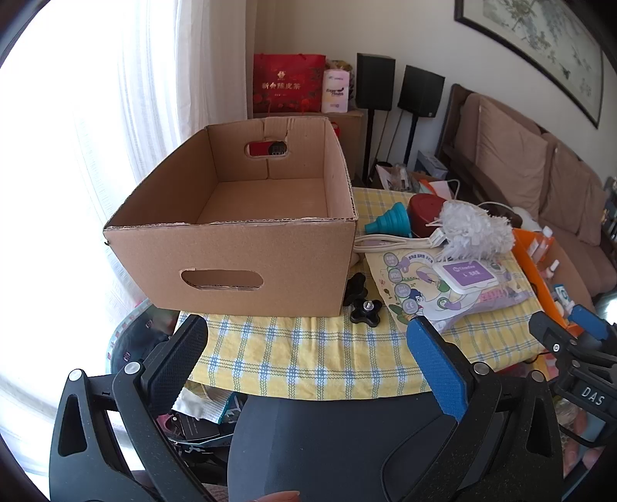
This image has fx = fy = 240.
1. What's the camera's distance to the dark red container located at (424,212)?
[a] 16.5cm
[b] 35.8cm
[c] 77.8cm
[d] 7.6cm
[b]
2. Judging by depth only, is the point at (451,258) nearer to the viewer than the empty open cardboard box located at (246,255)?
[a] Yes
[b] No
[b]
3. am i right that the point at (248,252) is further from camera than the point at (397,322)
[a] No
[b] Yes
[a]
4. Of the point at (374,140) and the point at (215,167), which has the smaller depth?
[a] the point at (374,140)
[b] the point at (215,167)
[b]
